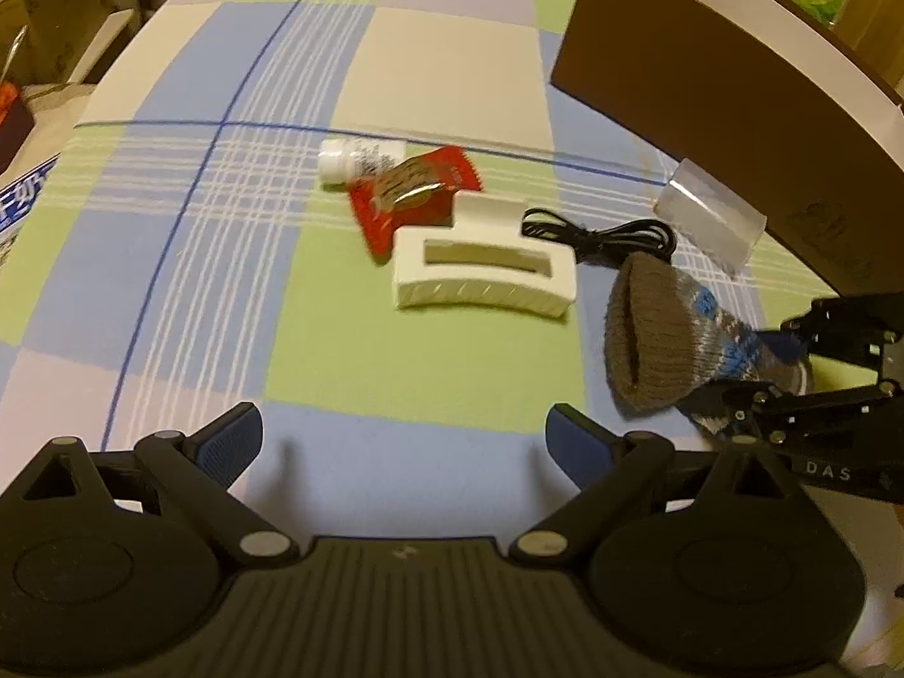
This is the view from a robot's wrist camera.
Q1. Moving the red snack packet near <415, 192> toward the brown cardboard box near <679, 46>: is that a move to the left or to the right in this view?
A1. right

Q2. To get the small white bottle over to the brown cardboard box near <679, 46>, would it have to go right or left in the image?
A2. right

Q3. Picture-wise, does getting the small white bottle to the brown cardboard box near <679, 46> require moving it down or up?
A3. up

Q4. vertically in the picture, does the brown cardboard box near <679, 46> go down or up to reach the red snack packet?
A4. down

